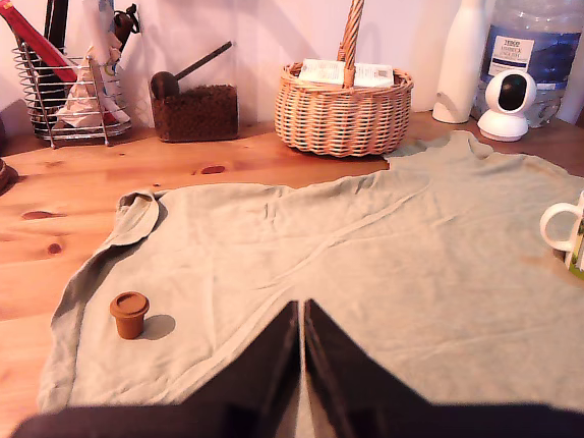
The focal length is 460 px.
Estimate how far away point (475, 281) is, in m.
0.465
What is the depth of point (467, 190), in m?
0.638
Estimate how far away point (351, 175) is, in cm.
68.4
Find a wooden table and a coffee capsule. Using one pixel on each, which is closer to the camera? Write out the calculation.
Wooden table: pixel (13, 259), depth ~ 48.2 cm
Coffee capsule: pixel (129, 313), depth ~ 37.2 cm
Depths: 37.2 < 48.2
Answer: coffee capsule
